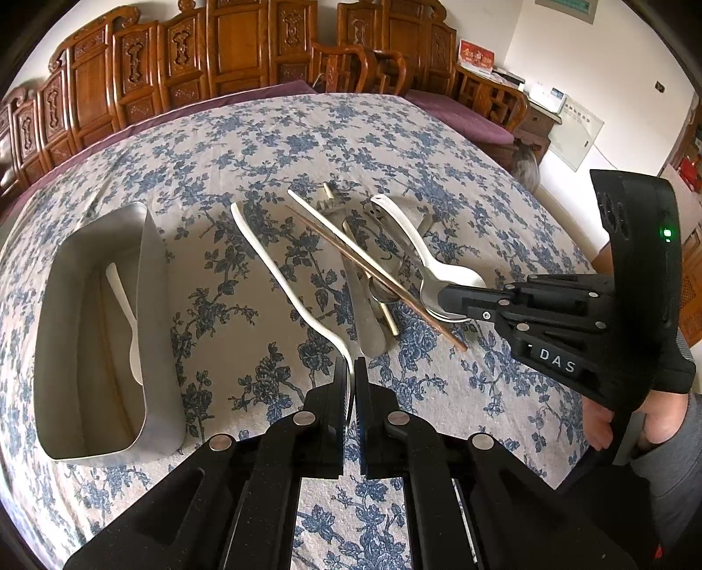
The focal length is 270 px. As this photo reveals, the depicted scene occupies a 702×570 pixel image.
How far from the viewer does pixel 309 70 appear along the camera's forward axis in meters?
0.870

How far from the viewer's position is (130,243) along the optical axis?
196 millimetres

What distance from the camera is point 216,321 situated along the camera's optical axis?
18.8cm

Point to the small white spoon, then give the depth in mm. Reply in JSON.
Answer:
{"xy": [125, 307], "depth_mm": 171}

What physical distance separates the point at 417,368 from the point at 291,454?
142 mm

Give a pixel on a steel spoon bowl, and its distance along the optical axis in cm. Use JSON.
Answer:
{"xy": [428, 289], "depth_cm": 21.6}

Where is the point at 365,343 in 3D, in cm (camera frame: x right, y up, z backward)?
(1.1, -3.3, -19.5)

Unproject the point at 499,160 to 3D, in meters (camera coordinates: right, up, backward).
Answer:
(0.668, 0.620, -0.962)

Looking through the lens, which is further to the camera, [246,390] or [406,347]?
[406,347]

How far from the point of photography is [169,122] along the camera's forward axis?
0.397 meters

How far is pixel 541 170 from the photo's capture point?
1308 mm

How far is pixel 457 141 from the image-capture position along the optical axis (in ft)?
1.459

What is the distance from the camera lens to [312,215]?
0.850 feet

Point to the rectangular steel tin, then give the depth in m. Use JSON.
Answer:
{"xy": [151, 272], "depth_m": 0.161}

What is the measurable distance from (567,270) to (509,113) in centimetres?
116.7

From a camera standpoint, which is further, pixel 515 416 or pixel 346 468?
pixel 515 416

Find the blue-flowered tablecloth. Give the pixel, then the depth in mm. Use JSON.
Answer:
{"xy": [246, 342], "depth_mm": 183}

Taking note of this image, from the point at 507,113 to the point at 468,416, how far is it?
1409 mm

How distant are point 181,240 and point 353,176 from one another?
0.211 metres

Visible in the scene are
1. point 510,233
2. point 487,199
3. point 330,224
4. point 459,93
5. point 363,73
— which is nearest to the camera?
point 330,224

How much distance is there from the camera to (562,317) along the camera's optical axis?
0.363ft

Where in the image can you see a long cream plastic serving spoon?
(287,288)
